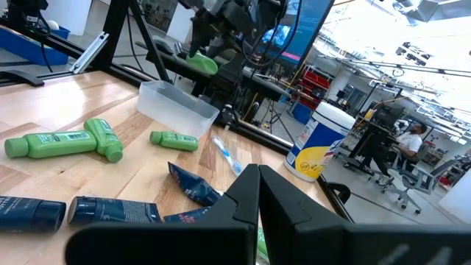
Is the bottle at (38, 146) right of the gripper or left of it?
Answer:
Relative to my fingers, the bottle at (38, 146) is on my left.
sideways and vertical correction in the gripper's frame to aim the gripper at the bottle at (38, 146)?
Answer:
To line the gripper up with the bottle at (38, 146) in its own frame, it should move 26.1 cm to the left and 6.4 cm down.
